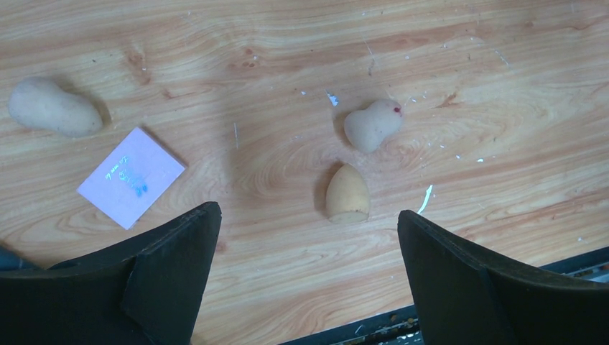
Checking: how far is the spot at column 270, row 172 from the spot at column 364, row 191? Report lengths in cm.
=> Approximately 8.6 cm.
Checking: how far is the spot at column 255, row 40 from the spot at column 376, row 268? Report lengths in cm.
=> Approximately 24.5 cm.
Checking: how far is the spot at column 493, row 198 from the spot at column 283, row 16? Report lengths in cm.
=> Approximately 27.7 cm.
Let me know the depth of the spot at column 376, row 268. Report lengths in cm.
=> It's about 31.5 cm away.
